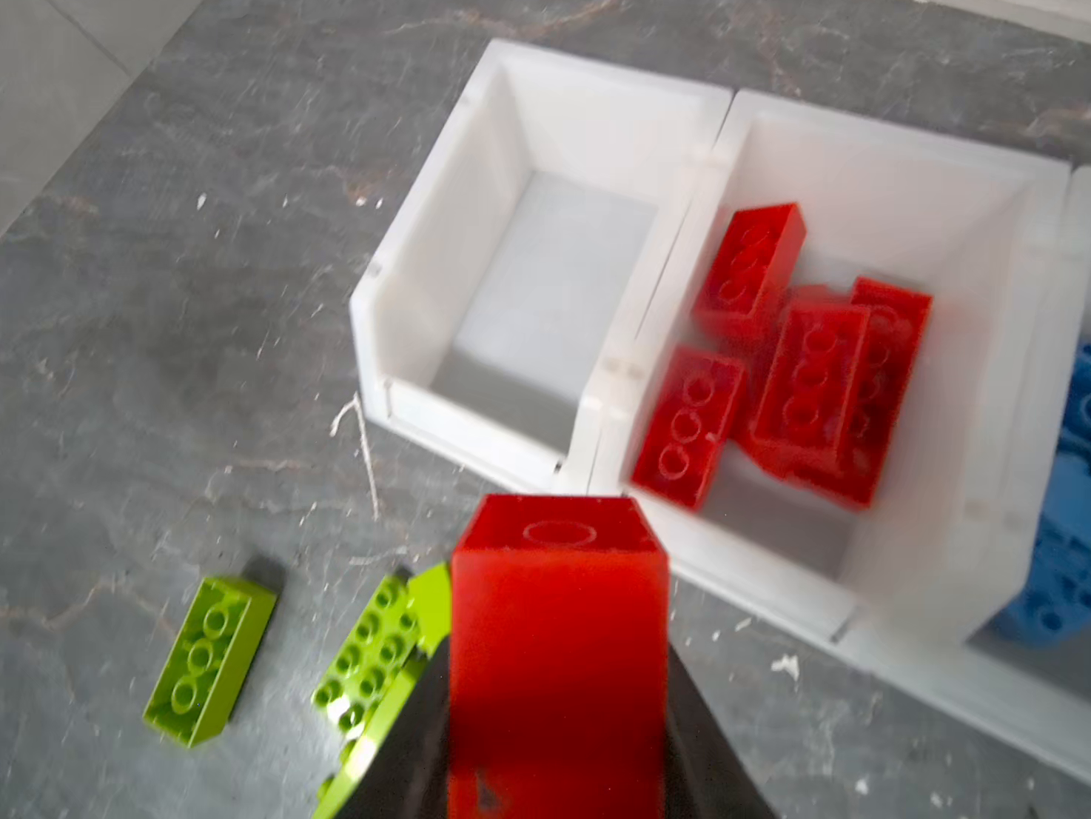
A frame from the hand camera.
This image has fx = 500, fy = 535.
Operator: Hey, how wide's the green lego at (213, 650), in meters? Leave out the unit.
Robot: 0.039
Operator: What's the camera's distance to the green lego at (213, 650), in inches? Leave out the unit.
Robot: 9.7
